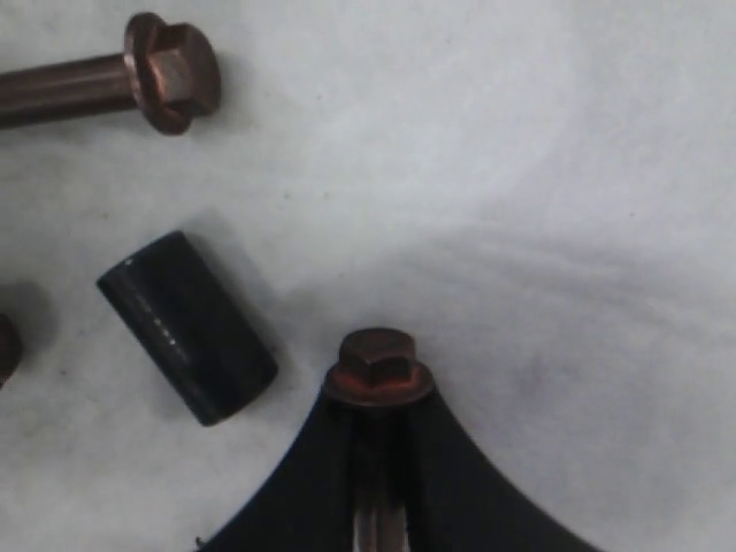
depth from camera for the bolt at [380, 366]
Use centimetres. 10.2 cm.
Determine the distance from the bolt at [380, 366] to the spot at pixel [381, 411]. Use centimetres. 0.8 cm.
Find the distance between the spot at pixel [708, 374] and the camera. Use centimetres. 11.9 cm.
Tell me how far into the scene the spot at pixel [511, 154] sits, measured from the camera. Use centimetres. 11.1 cm.
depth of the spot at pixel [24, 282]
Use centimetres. 11.6 cm.
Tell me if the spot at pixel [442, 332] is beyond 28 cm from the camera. No.
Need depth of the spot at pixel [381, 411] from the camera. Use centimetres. 9.9 cm.
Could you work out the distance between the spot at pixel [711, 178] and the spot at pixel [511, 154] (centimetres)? 3.9 cm.
